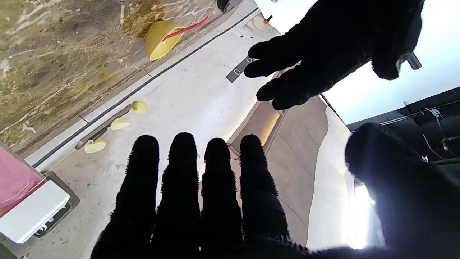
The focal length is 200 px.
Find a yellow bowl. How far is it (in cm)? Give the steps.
Pixel: (163, 28)
Edge pixels: (147, 55), (173, 22)
Span in pixels = sqrt((173 - 147)**2 + (55 - 22)**2) = 42 px
True span ~ 8.2 cm
Distance = focal length * true span / span in pixels = 200 * 8.2 / 42 = 39.0 cm
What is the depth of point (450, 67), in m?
1.051
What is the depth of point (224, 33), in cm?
84.5
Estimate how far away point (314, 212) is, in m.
0.797
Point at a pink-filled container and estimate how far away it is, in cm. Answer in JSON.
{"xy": [21, 179], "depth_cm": 20.5}
